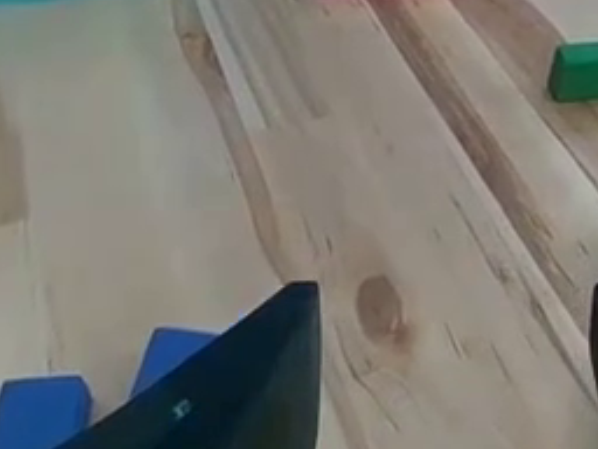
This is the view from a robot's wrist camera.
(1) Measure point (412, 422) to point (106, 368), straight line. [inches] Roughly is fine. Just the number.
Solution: 4
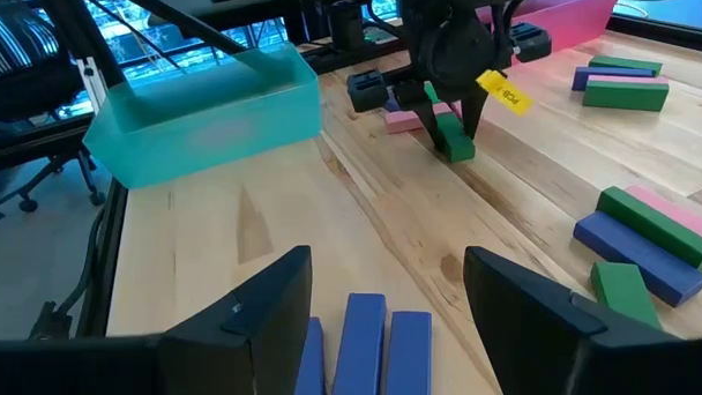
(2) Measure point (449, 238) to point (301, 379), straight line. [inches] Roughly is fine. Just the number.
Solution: 6
